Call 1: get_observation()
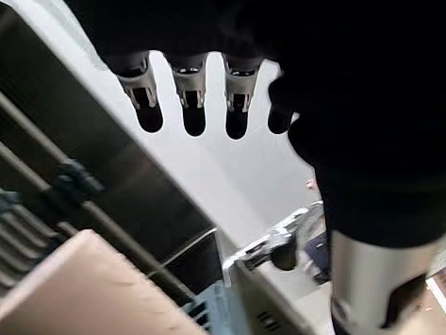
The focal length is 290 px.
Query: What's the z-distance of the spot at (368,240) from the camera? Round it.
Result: About 12 cm.
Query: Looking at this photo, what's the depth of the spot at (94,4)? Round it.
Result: About 9 cm.
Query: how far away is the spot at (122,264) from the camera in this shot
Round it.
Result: About 19 cm.
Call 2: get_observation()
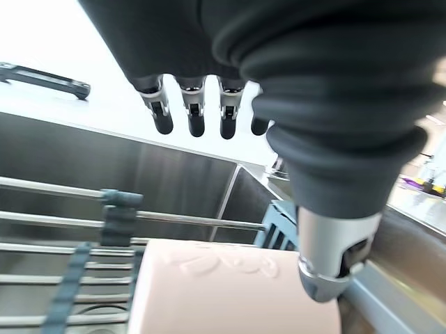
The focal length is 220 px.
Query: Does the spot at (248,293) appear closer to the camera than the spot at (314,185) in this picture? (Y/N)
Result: N.
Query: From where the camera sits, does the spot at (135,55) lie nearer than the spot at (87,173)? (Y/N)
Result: Y.
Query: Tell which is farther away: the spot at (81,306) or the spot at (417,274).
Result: The spot at (417,274).
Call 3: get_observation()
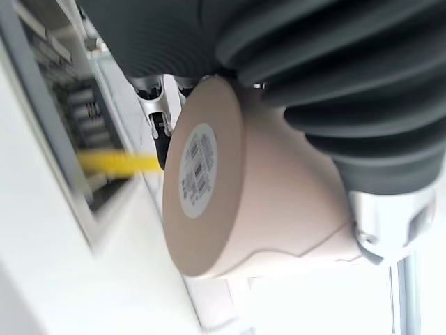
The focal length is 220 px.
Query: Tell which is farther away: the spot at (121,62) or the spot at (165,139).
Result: The spot at (165,139).
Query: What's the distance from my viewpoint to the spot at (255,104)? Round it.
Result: About 7 cm.
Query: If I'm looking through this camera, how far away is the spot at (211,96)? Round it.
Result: About 8 cm.
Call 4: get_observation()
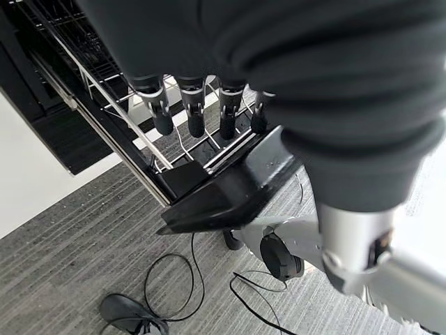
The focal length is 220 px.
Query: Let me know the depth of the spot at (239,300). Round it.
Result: About 74 cm.
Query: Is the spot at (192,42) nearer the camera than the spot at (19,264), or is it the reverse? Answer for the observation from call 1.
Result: The spot at (192,42).
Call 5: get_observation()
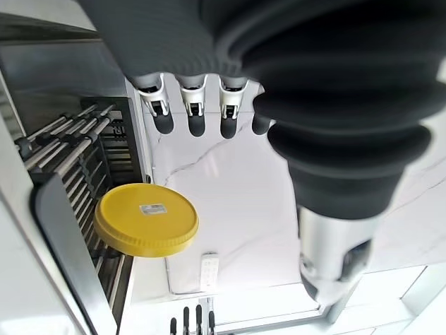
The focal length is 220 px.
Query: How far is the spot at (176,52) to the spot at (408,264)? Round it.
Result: About 149 cm.
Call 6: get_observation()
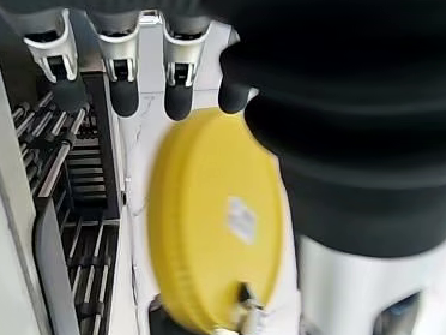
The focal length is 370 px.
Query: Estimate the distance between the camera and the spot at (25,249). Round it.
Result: About 17 cm.
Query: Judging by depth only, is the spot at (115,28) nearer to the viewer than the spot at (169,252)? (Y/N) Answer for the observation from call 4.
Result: Y.
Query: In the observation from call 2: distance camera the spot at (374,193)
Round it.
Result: About 6 cm.
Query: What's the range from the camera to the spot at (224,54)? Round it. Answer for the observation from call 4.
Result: About 6 cm.
